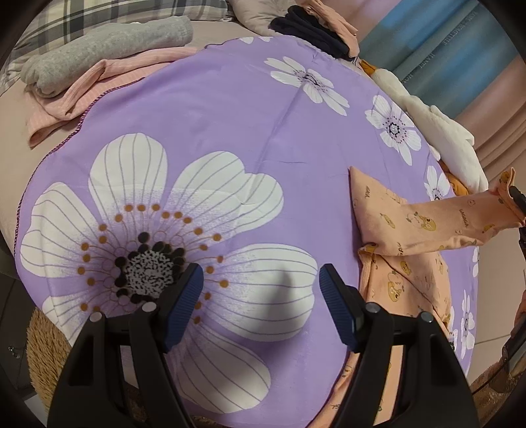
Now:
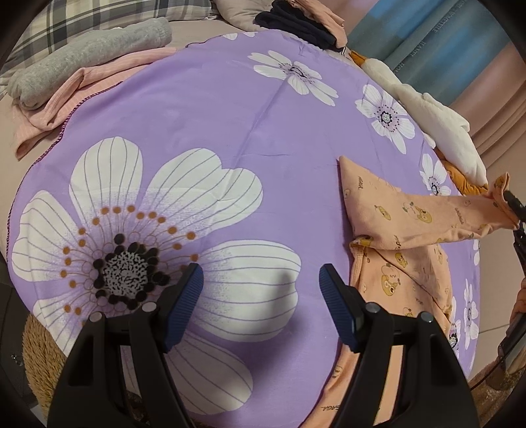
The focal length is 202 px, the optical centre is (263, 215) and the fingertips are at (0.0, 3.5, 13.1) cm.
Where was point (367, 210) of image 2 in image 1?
[372, 218]
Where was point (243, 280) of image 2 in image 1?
[265, 282]
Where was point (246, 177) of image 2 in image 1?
[268, 182]
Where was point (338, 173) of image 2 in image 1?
[349, 182]
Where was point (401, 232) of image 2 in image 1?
[405, 240]
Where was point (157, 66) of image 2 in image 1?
[179, 64]
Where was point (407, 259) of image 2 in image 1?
[410, 267]
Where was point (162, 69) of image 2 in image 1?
[183, 69]
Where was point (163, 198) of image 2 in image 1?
[189, 199]
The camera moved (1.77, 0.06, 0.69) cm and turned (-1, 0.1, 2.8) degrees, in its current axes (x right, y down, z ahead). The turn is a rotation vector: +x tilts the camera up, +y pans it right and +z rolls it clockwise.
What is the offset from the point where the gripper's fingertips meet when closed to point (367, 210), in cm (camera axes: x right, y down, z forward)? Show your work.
In image 1: (372, 218)
Lens distortion: too large to triangulate
Depth ≈ 20.3 cm
Right of the camera ≈ 11.4 cm
Down from the camera ≈ -0.5 cm
From the fingertips = (right, down, depth) - fingertips = (11.4, -0.5, 20.3) - (0.0, 3.5, 13.1) = (11.4, -4.0, 7.2) cm
Between the fingers? no
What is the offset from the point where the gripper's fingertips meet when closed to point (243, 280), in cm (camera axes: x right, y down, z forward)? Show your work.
In image 1: (265, 282)
Lens distortion: small
With the camera's turn undone = (265, 282) rotated by (1, -0.1, -2.8) degrees = (268, 278)
Disparity in x = 268 - 243 = 25 px
Pixels from centre = 268 - 263 = 5 px
Depth = (focal length * move right - pixels from centre * move ahead) / disparity = (202 * 1.77 - 5 * 0.69) / 25 = (357.54 - 3.45) / 25 = 354.09 / 25 = 14.2 cm
Right of the camera ≈ -1.5 cm
Down from the camera ≈ 4.7 cm
From the fingertips = (right, down, depth) - fingertips = (-1.5, 4.7, 14.2) - (0.0, 3.5, 13.1) = (-1.5, 1.2, 1.1) cm
Between the fingers? maybe
